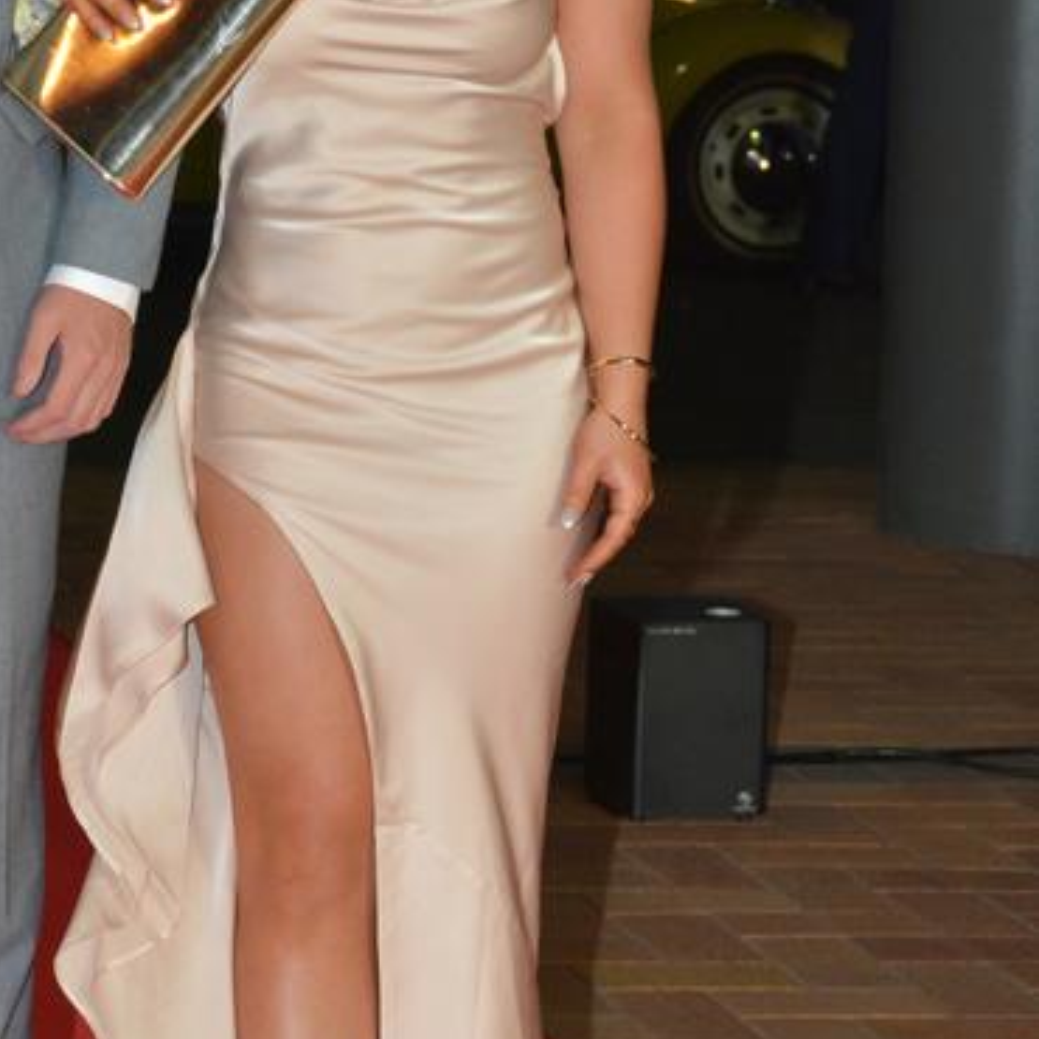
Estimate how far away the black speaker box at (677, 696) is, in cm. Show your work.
Edges: (677, 596), (677, 822)
Actual size ≈ 36.0 cm
Apparent size = 822 − 596 = 226 px
Focal length ≈ 4150 px
Depth = focal length × actual size ÷ apparent size = 4150 × 36.0 ÷ 226 = 661.1 cm
